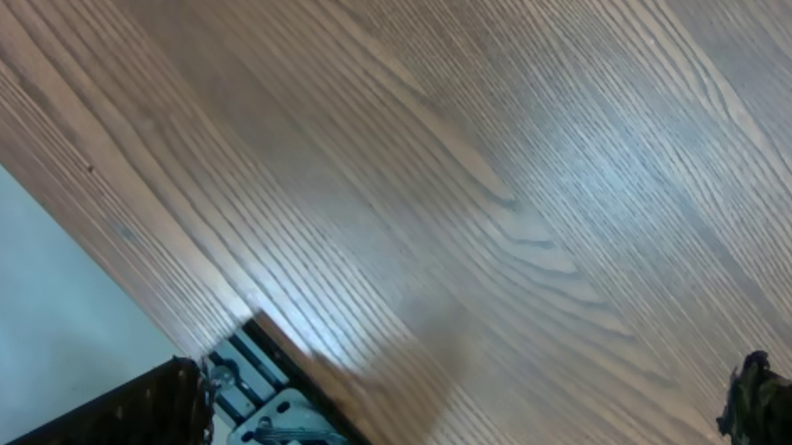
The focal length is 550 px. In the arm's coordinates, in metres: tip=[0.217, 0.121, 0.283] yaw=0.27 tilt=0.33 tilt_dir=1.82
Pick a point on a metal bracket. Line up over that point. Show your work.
Metal bracket: pixel (287, 437)
Spot straight below the gripper: (471, 191)
Offset right in the image ~ -0.130 m
Offset up in the image ~ -0.175 m
Image right, in the arm's axes = (cos(yaw), sin(yaw)) = (cos(0.27), sin(0.27)) = (0.964, 0.267)
Image up, in the arm's axes = (-sin(yaw), cos(yaw)) = (-0.267, 0.964)
Move = offset right * image right + offset up * image up = -0.130 * (0.964, 0.267) + (-0.175) * (-0.267, 0.964) = (-0.079, -0.203) m
Target = tip + move = (0.217, 0.121) + (-0.079, -0.203) = (0.138, -0.082) m
Length of the move = sqrt((-0.079)**2 + (-0.203)**2) = 0.218 m
Lined up before moving (within 0.02 m)? 0.218 >= 0.02, so no
